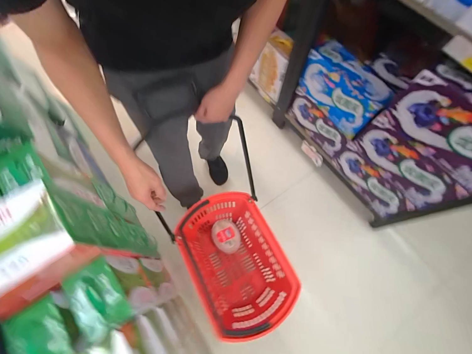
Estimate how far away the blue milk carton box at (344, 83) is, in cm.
94.8
